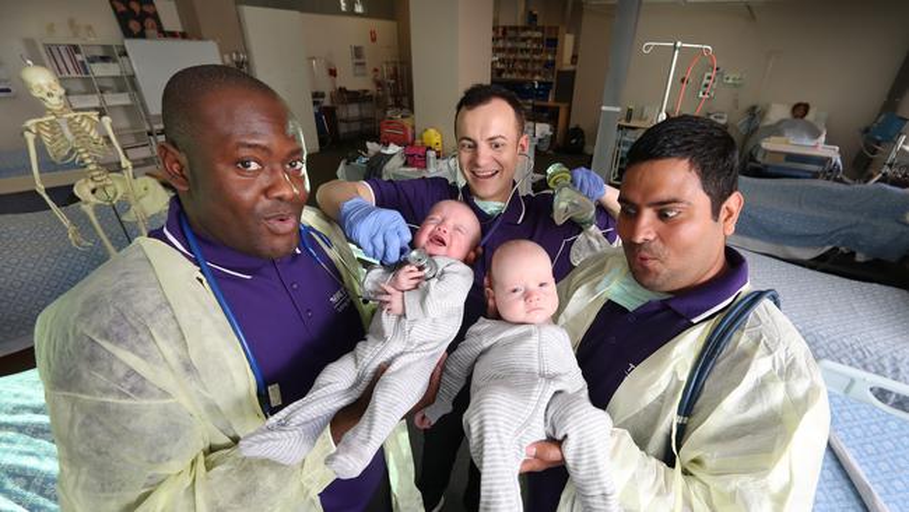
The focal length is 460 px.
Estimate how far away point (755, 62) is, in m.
3.57
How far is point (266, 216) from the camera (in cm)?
69.1
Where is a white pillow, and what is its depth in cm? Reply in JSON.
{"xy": [786, 114], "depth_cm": 349.5}
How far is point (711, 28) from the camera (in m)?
3.66
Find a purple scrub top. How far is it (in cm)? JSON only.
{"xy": [499, 225], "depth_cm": 110.5}
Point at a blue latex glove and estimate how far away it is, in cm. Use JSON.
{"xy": [375, 230], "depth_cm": 89.2}
